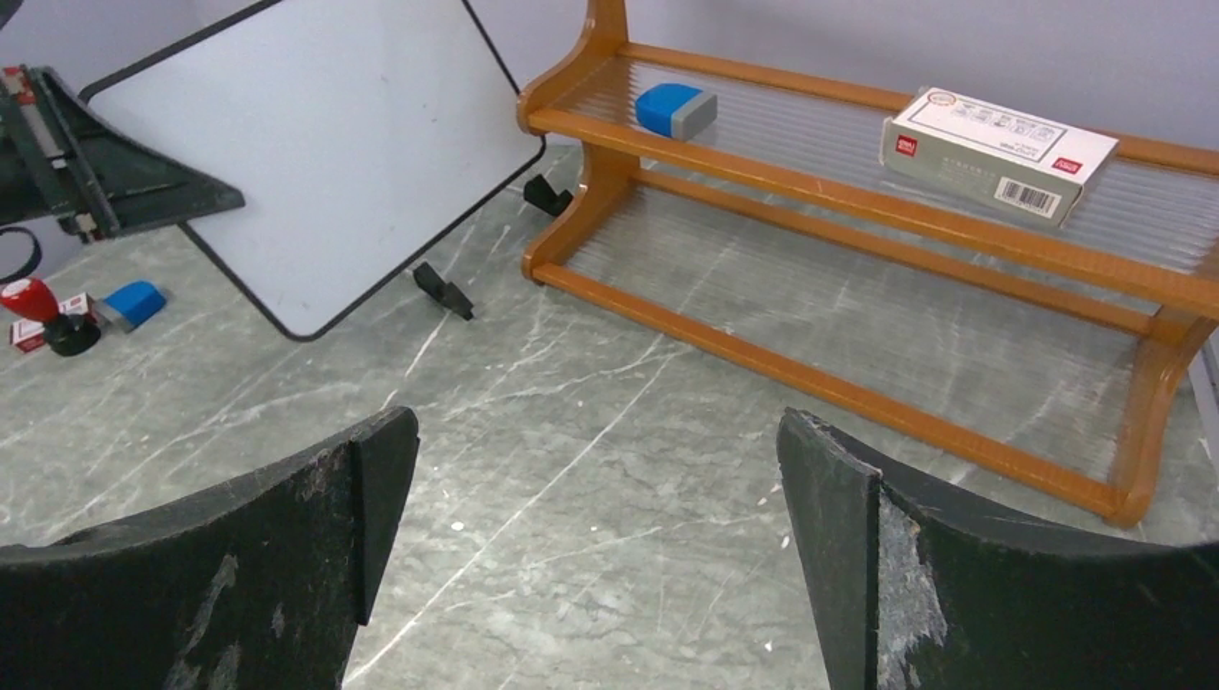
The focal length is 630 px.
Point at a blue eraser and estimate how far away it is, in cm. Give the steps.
Position in the image: (674, 107)
Endpoints: (638, 99), (712, 121)
Size in pixels = √((712 - 638)² + (121 - 99)²) = 77 px
Physical size ≈ 5.8 cm
Depth = focal length × physical size / size in pixels = 630 × 5.8 / 77 = 47.5 cm
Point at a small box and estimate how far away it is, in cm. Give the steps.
Position in the image: (1018, 161)
Endpoints: (884, 126), (1088, 185)
Size in pixels = √((1088 - 884)² + (185 - 126)²) = 212 px
Physical size ≈ 11.6 cm
Depth = focal length × physical size / size in pixels = 630 × 11.6 / 212 = 34.5 cm
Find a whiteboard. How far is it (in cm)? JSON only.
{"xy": [332, 101], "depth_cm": 48.0}
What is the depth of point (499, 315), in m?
0.58
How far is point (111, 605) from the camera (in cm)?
6.2
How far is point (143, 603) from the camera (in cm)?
6.6
